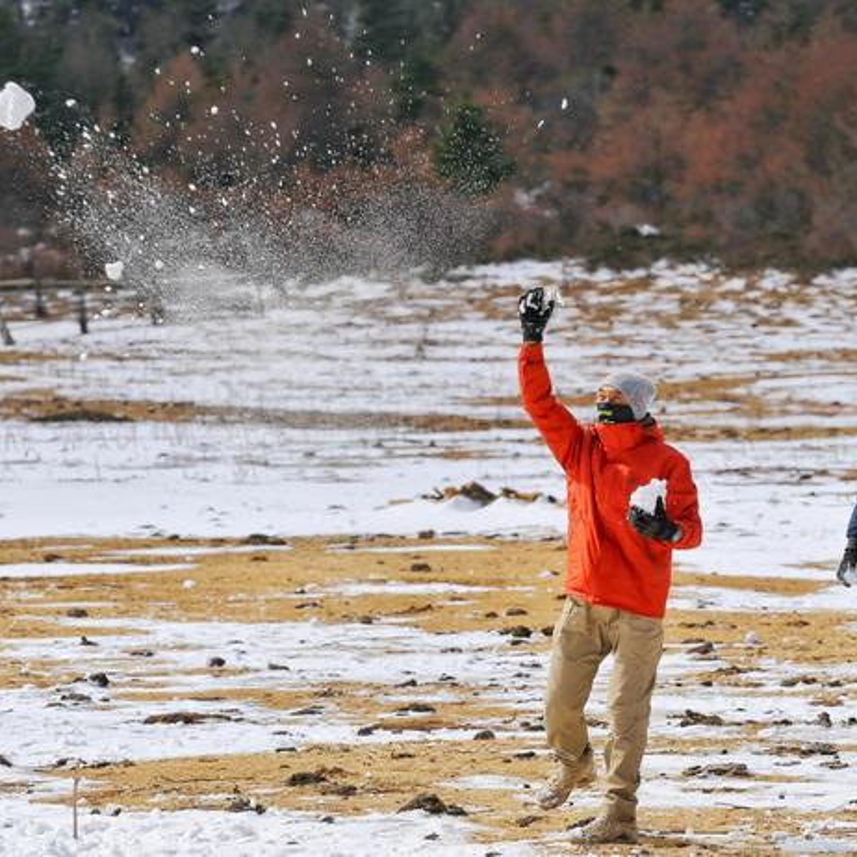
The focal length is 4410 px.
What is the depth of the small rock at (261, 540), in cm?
3937.5
